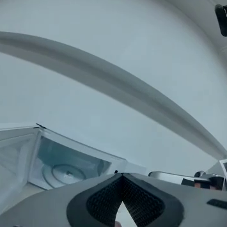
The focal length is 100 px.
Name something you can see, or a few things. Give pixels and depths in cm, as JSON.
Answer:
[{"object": "plate", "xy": [66, 173], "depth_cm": 41.3}]

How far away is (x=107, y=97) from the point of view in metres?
0.74

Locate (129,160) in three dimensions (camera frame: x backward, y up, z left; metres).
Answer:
(-0.346, -0.186, -0.061)

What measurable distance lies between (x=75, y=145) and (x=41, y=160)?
259 millimetres

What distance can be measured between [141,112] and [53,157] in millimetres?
697

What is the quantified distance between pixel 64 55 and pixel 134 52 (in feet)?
1.81

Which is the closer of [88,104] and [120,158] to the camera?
[120,158]

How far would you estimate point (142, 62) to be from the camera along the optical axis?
0.65 meters

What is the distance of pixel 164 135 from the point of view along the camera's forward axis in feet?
2.60

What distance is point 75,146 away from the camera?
320 mm

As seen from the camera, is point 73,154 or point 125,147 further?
point 125,147

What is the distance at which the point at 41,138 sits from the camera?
0.30 meters

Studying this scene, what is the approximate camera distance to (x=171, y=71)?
69.8 centimetres

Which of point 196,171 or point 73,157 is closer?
point 73,157

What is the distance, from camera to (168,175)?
0.12 meters

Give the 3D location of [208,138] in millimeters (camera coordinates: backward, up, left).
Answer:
(-882, -295, -1214)

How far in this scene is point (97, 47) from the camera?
60.6cm

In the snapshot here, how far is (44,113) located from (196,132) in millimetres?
1499
